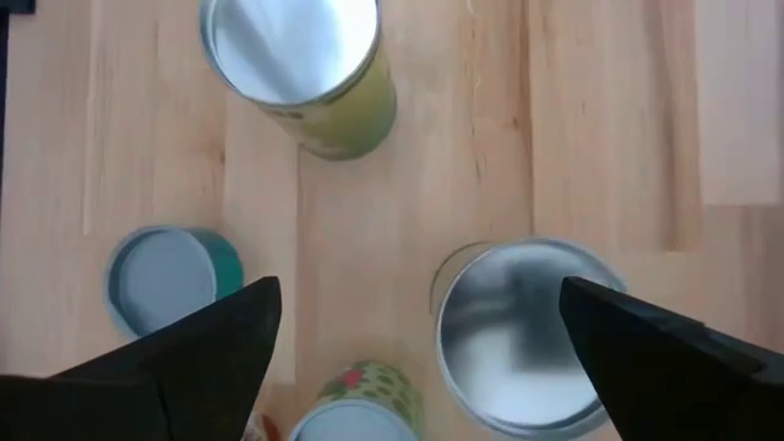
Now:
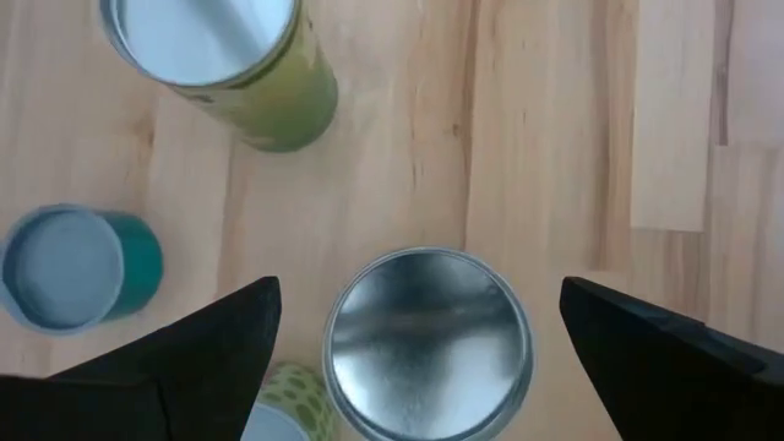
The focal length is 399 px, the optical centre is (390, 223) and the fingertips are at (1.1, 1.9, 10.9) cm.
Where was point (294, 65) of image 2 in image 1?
[372, 79]
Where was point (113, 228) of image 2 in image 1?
[201, 243]
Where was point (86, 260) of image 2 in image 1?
[179, 275]
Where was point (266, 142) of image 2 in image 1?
[336, 152]
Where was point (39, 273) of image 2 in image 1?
[138, 291]
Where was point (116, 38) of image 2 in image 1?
[213, 65]
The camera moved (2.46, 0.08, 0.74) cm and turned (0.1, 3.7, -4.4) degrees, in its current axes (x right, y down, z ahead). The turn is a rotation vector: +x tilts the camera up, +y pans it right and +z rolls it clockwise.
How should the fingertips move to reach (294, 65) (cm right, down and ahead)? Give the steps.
Same point in image 1: (372, 79)
Lens distortion: small
With the camera's turn undone = (372, 79) rotated by (-0.1, -3.7, 4.4) degrees = (357, 77)
Disparity in x = 357 − 294 = 63 px
Pixels from centre = 357 − 390 = -33 px
Depth = (focal length × move right − pixels from centre × move ahead) / disparity = (399 × 2.46 − (-33) × 0.74) / 63 = (981.54 − (-24.42)) / 63 = 1005.96 / 63 = 16.0 cm
Right of the camera = (x − centre x) × depth / focal length = (294 − 390) × 16.0 / 399 = -3.8 cm
Down from the camera = (y − centre y) × depth / focal length = (65 − 223) × 16.0 / 399 = -6.3 cm
From the fingertips = (right, down, depth) − fingertips = (-3.8, -6.3, 16.0) − (1.1, 1.9, 10.9) = (-4.9, -8.2, 5.1) cm
Between the fingers? no
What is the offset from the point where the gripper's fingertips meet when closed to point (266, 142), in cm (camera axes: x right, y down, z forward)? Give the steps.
Same point in image 1: (336, 152)
Lens distortion: small
With the camera's turn undone = (336, 152) rotated by (-0.1, -3.7, 4.4) degrees = (315, 147)
Disparity in x = 315 − 266 = 49 px
Pixels from centre = 315 − 390 = -75 px
Depth = (focal length × move right − pixels from centre × move ahead) / disparity = (399 × 2.46 − (-75) × 0.74) / 49 = (981.54 − (-55.5)) / 49 = 1037.04 / 49 = 21.2 cm
Right of the camera = (x − centre x) × depth / focal length = (266 − 390) × 21.2 / 399 = -6.6 cm
Down from the camera = (y − centre y) × depth / focal length = (142 − 223) × 21.2 / 399 = -4.3 cm
From the fingertips = (right, down, depth) − fingertips = (-6.6, -4.3, 21.2) − (1.1, 1.9, 10.9) = (-7.7, -6.2, 10.3) cm
Between the fingers? no
